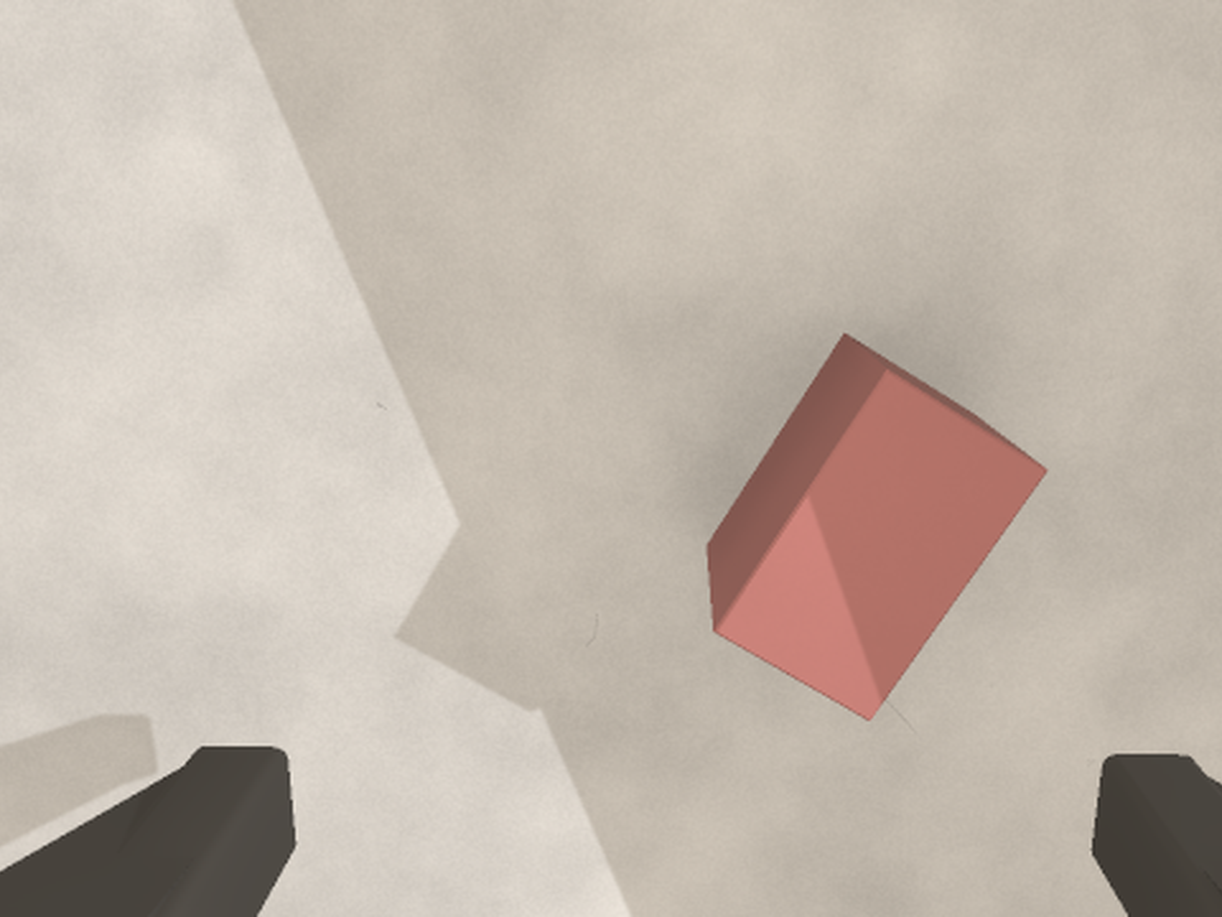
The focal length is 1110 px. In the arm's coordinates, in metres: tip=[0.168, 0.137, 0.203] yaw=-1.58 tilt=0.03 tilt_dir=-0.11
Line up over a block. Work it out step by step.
Block: at (861, 528)
Where the gripper would land: (686, 506)
Offset right in the picture ~ 0.028 m
Offset up in the picture ~ 0.009 m
Picture right, in the arm's axes = (cos(yaw), sin(yaw)) = (cos(-1.58), sin(-1.58)) = (-0.009, -1.000)
Picture up, in the arm's axes = (-sin(yaw), cos(yaw)) = (1.000, -0.009)
Move = offset right * picture right + offset up * picture up = 0.028 * (-0.009, -1.000) + 0.009 * (1.000, -0.009) = (0.009, -0.028) m
Target = tip + move = (0.168, 0.137) + (0.009, -0.028) = (0.177, 0.109) m
Length of the move = sqrt(0.009**2 + (-0.028)**2) = 0.029 m
Already lined up (within 0.02 m)? 0.029 >= 0.02, so no
